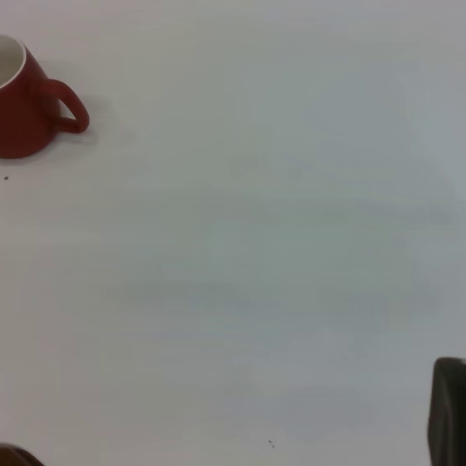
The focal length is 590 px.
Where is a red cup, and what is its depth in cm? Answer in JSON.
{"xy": [5, 102], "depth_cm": 50.8}
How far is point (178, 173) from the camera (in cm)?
57.1
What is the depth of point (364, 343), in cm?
48.3
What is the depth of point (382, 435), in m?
0.448
